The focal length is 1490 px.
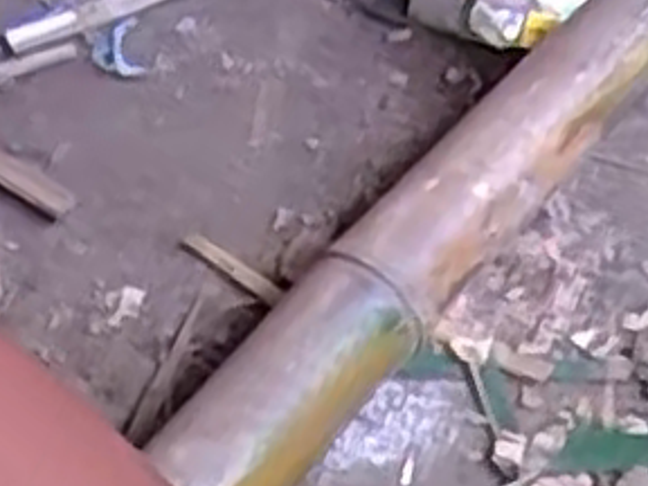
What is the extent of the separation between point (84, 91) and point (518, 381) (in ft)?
1.233

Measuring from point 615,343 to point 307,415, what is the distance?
0.193m

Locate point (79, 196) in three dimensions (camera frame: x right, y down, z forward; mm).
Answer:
(-149, -28, 908)

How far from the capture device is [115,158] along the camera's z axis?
93.6 cm

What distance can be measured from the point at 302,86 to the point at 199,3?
0.367 ft

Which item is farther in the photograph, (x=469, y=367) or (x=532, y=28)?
(x=532, y=28)

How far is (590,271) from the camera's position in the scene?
842 mm

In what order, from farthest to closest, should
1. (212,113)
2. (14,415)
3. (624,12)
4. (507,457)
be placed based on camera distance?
(212,113)
(624,12)
(507,457)
(14,415)

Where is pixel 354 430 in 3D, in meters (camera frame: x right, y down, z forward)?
(0.016, 0.097, 0.769)

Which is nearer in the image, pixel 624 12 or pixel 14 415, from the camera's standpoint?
pixel 14 415

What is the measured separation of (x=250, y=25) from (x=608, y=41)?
272 millimetres

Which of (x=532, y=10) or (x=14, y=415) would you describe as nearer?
(x=14, y=415)

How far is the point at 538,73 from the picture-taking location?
33.30 inches

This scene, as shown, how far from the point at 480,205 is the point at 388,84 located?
0.672ft

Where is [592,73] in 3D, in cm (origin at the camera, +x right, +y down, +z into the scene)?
(15.1, -9.5, 83.5)

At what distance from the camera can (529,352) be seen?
0.805 m

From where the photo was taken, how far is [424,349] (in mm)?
795

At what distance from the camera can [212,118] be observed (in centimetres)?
97.0

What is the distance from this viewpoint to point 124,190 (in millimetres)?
915

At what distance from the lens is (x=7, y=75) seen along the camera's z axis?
1010 mm

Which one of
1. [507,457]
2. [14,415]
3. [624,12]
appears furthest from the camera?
[624,12]

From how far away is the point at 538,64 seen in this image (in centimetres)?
86.2

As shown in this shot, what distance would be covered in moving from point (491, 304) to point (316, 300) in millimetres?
140
